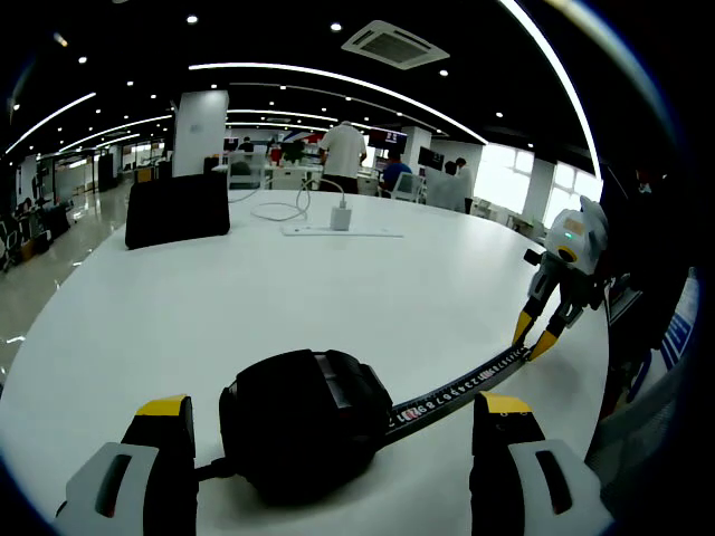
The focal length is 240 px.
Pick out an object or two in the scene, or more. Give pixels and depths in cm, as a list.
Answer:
- case [307, 429]: 7.4 cm
- blade [458, 393]: 17.2 cm

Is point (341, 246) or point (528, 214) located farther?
point (528, 214)

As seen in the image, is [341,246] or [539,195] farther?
[539,195]

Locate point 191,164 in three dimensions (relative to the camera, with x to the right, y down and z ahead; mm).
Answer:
(-3488, -2704, 4104)

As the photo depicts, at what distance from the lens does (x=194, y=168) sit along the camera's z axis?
4.191 m

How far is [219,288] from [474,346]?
0.315m

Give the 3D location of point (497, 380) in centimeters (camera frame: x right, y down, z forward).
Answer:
(15.6, 9.9, 19.1)

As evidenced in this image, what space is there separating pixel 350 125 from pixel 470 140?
4333mm

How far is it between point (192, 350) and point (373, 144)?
13.696 ft

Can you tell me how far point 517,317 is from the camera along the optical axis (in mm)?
317

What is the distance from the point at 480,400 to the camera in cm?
8.7

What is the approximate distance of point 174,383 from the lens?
0.467 feet

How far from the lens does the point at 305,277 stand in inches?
12.74

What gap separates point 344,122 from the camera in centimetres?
264.3

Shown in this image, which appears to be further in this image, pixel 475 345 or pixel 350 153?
pixel 350 153

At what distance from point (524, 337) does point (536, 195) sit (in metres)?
5.667

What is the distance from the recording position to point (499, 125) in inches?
138.24

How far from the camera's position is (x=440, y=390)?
177mm
